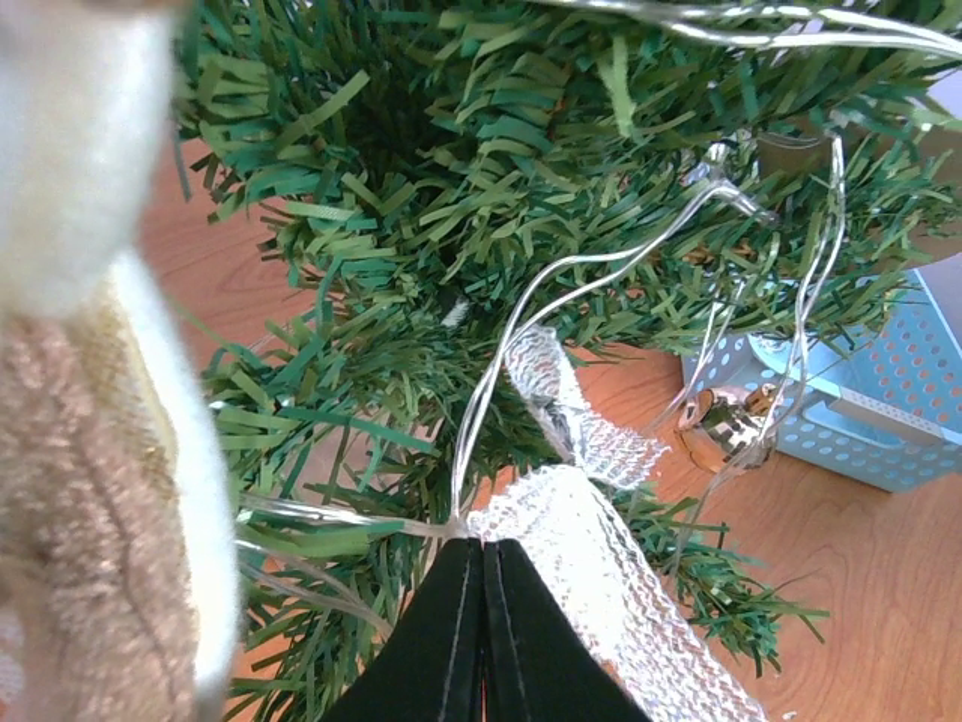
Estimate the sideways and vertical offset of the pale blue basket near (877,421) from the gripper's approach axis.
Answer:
Right by 25.6 centimeters; down by 12.2 centimeters.
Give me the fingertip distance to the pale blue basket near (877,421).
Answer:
Approximately 38.4 centimeters.
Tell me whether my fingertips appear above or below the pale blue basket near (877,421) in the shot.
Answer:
Below.
